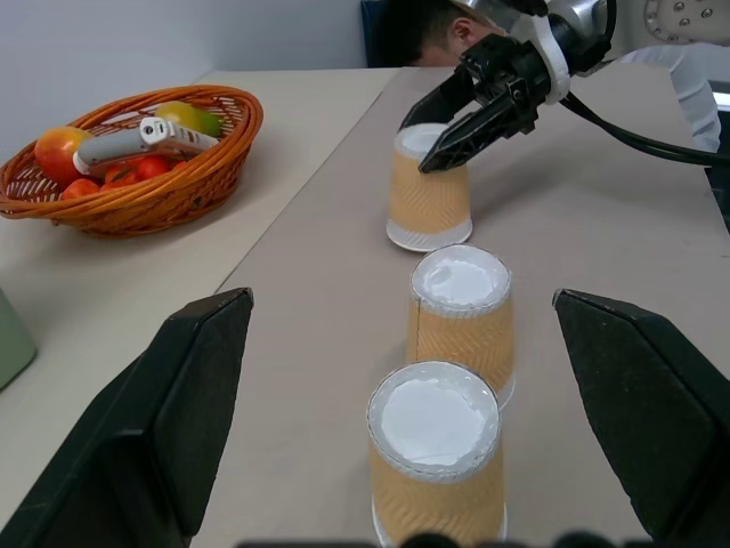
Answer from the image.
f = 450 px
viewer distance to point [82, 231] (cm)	45.0
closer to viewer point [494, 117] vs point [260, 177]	point [494, 117]
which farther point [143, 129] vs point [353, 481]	point [143, 129]
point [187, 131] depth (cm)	46.2
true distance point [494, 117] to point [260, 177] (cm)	29.6
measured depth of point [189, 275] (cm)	38.7
